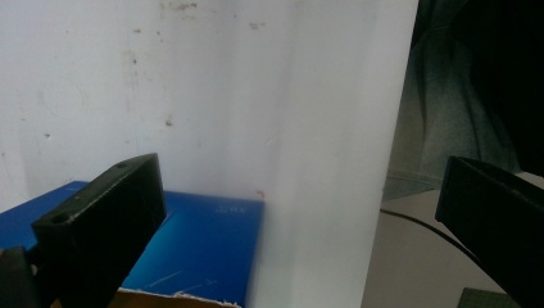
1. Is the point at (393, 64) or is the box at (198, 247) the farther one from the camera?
the point at (393, 64)
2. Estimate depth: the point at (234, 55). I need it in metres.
approximately 0.301 m
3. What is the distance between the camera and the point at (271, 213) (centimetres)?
approximately 35.1 cm
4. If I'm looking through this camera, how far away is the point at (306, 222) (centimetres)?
approximately 35.2 cm
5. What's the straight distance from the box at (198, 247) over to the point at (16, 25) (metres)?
approximately 0.317 m
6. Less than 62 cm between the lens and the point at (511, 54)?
yes
